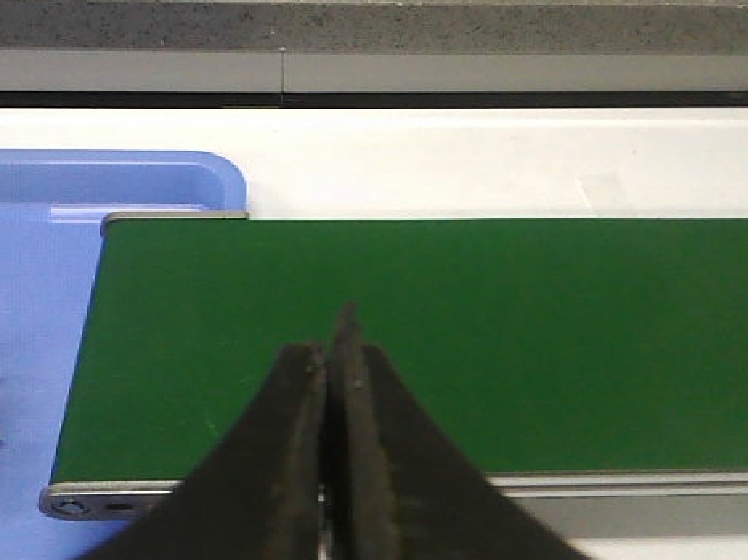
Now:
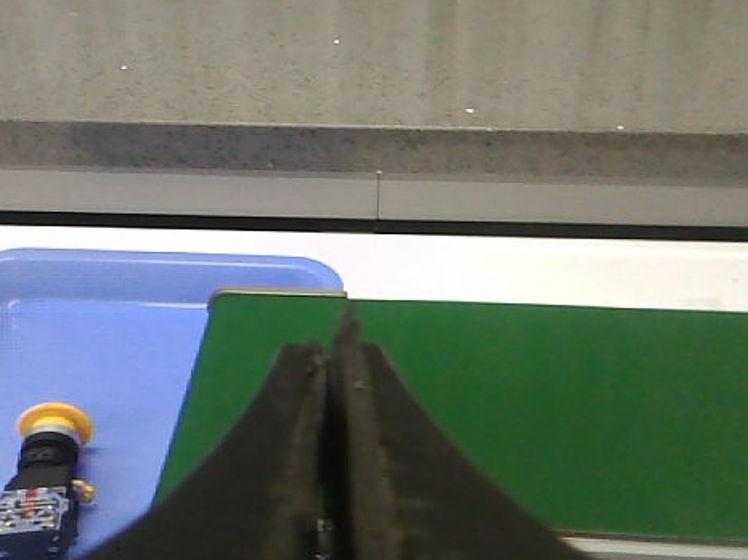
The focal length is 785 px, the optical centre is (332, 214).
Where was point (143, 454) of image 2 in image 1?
[45, 382]
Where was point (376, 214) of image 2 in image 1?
[280, 88]
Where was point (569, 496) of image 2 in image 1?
[459, 436]
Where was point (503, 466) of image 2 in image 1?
hidden
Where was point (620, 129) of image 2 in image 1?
[536, 1]
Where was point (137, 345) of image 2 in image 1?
[30, 257]
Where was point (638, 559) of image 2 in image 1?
[519, 490]
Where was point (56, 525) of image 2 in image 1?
out of view
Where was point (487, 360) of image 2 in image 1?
[388, 286]
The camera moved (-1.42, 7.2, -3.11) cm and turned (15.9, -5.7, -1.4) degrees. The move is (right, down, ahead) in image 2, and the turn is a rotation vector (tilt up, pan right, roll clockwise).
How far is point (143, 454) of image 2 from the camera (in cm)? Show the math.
Match in image 1: (45, 382)
Lens distortion: small
Corrected for the turn = (45, 382) rotated by (-15.9, 5.7, 1.4) degrees = (100, 614)
Disparity in y = 614 − 454 = 160 px
Pixels from centre = 614 − 214 = 400 px
Depth = (focal length × move down − pixels from centre × move ahead) / disparity = (785 × 7.2 − 400 × (-3.11)) / 160 = (5652 − (-1244)) / 160 = 6896 / 160 = 43.1 cm
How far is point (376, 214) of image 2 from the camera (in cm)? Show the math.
Match in image 1: (280, 88)
Lens distortion: small
Corrected for the turn = (280, 88) rotated by (-15.9, 5.7, 1.4) degrees = (359, 307)
Disparity in y = 307 − 214 = 93 px
Pixels from centre = 307 − 214 = 93 px
Depth = (focal length × move down − pixels from centre × move ahead) / disparity = (785 × 7.2 − 93 × (-3.11)) / 93 = (5652 − (-289.23)) / 93 = 5941.23 / 93 = 63.9 cm
